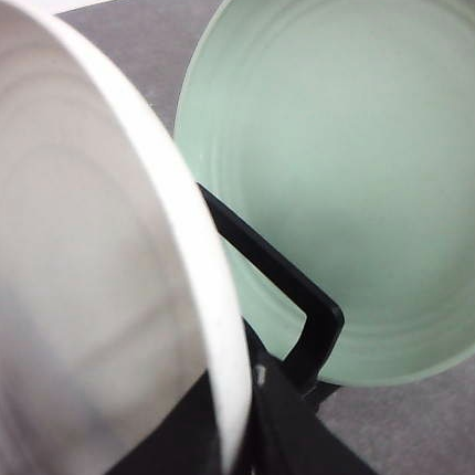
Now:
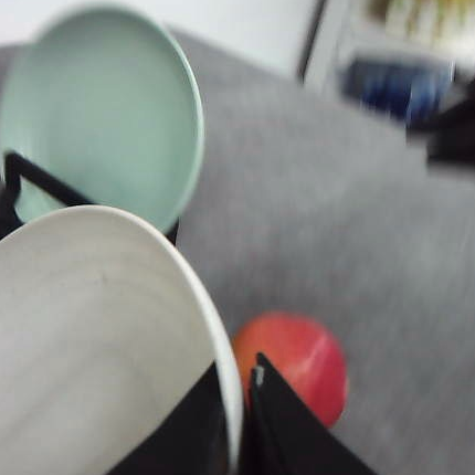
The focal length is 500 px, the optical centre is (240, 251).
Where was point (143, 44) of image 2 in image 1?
[439, 11]
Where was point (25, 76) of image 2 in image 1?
[223, 59]
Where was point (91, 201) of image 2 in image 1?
[321, 291]
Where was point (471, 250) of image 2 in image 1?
out of view
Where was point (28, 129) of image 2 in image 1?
[218, 138]
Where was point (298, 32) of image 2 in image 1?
out of view
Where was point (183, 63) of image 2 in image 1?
out of view
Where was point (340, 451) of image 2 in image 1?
on the gripper
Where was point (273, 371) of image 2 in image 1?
on the gripper
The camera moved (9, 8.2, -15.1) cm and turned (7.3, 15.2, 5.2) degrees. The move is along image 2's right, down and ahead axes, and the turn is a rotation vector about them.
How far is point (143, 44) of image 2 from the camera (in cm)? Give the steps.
Same point in image 1: (439, 11)
Lens distortion: small
With the camera's turn undone = (439, 11) rotated by (-7.3, -15.2, -5.2) degrees = (274, 87)
Parallax in x = 274 - 143 = 131 px
Pixels from centre = 274 - 240 = 34 px
Depth = (focal length * move right - pixels from centre * move ahead) / parallax = (500 * 9 - 34 * (-15.1)) / 131 = (4500 - (-513.4)) / 131 = 5013.4 / 131 = 38.3 cm
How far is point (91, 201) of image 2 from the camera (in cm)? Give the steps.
Same point in image 1: (321, 291)
Lens distortion: small
With the camera's turn undone = (321, 291) rotated by (-7.3, -15.2, -5.2) degrees = (194, 354)
Parallax in y = 354 - 201 = 153 px
Pixels from centre = 354 - 251 = 103 px
Depth = (focal length * move down - pixels from centre * move ahead) / parallax = (500 * 8.2 - 103 * (-15.1)) / 153 = (4100 - (-1555.3)) / 153 = 5655.3 / 153 = 37.0 cm
